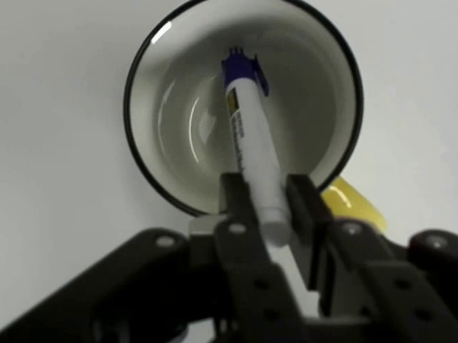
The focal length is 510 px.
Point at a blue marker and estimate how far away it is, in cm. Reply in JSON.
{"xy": [246, 85], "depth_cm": 21.6}
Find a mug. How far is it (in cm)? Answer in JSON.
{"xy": [255, 19], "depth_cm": 22.4}
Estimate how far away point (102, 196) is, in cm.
29.9
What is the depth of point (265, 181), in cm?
16.4
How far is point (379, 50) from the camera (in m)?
0.271
